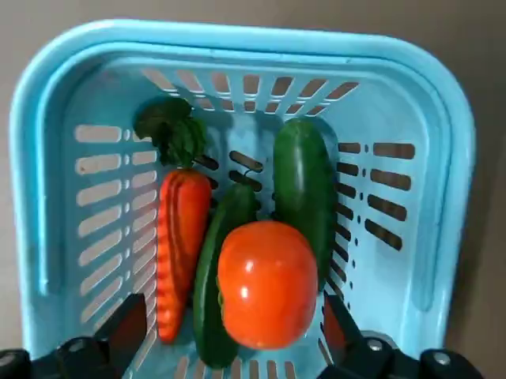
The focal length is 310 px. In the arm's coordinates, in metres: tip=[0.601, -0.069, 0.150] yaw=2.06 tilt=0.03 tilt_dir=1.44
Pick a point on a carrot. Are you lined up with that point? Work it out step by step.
Carrot: pixel (180, 245)
Spot straight below the gripper: (239, 268)
Offset right in the image ≈ -0.049 m
Offset up in the image ≈ -0.003 m
Image right, in the arm's axes = (cos(yaw), sin(yaw)) = (cos(2.06), sin(2.06)) = (-0.470, 0.883)
Image up, in the arm's axes = (-sin(yaw), cos(yaw)) = (-0.883, -0.470)
Move = offset right × image right + offset up × image up = -0.049 × (-0.470, 0.883) + (-0.003) × (-0.883, -0.470) = (0.026, -0.042) m
New position = tip + move = (0.601, -0.069) + (0.026, -0.042) = (0.627, -0.111) m
Length of the move = √(0.026² + (-0.042)²) = 0.049 m
Lined up (within 0.02 m)? 0.049 ≥ 0.02, so no
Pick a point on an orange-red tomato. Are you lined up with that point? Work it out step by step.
Orange-red tomato: pixel (269, 285)
Spot straight below the gripper: (239, 268)
Offset right in the image ≈ 0.019 m
Offset up in the image ≈ -0.009 m
Image right, in the arm's axes = (cos(yaw), sin(yaw)) = (cos(2.06), sin(2.06)) = (-0.470, 0.883)
Image up, in the arm's axes = (-sin(yaw), cos(yaw)) = (-0.883, -0.470)
Move = offset right × image right + offset up × image up = 0.019 × (-0.470, 0.883) + (-0.009) × (-0.883, -0.470) = (-0.001, 0.021) m
New position = tip + move = (0.601, -0.069) + (-0.001, 0.021) = (0.600, -0.048) m
Length of the move = √((-0.001)² + 0.021²) = 0.021 m
Lined up (within 0.02 m)? 0.021 ≥ 0.02, so no
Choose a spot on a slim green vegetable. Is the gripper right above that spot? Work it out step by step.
Slim green vegetable: pixel (212, 303)
Spot straight below the gripper: (239, 268)
Offset right in the image ≈ -0.025 m
Offset up in the image ≈ -0.053 m
Image right, in the arm's axes = (cos(yaw), sin(yaw)) = (cos(2.06), sin(2.06)) = (-0.470, 0.883)
Image up, in the arm's axes = (-sin(yaw), cos(yaw)) = (-0.883, -0.470)
Move = offset right × image right + offset up × image up = -0.025 × (-0.470, 0.883) + (-0.053) × (-0.883, -0.470) = (0.059, 0.003) m
New position = tip + move = (0.601, -0.069) + (0.059, 0.003) = (0.660, -0.066) m
Length of the move = √(0.059² + 0.003²) = 0.059 m
Lined up (within 0.02 m)? 0.059 ≥ 0.02, so no
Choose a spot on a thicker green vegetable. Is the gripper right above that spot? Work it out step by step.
Thicker green vegetable: pixel (302, 178)
Spot straight below the gripper: (239, 268)
Offset right in the image ≈ 0.050 m
Offset up in the image ≈ 0.052 m
Image right, in the arm's axes = (cos(yaw), sin(yaw)) = (cos(2.06), sin(2.06)) = (-0.470, 0.883)
Image up, in the arm's axes = (-sin(yaw), cos(yaw)) = (-0.883, -0.470)
Move = offset right × image right + offset up × image up = 0.050 × (-0.470, 0.883) + 0.052 × (-0.883, -0.470) = (-0.069, 0.020) m
New position = tip + move = (0.601, -0.069) + (-0.069, 0.020) = (0.532, -0.049) m
Length of the move = √((-0.069)² + 0.020²) = 0.072 m
Lined up (within 0.02 m)? 0.072 ≥ 0.02, so no
